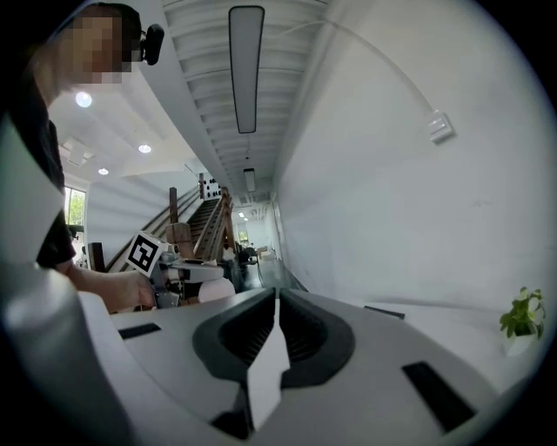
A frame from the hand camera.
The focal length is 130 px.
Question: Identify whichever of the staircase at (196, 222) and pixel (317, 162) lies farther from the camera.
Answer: The staircase at (196, 222).

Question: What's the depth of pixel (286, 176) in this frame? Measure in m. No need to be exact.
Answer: ~2.25 m.

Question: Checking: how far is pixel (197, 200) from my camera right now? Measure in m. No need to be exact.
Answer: ~4.65 m.

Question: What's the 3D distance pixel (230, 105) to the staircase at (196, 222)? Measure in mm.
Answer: ~3296 mm.

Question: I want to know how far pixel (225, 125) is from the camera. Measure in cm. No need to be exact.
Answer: ~154 cm.

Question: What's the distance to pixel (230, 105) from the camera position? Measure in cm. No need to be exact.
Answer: ~123 cm.

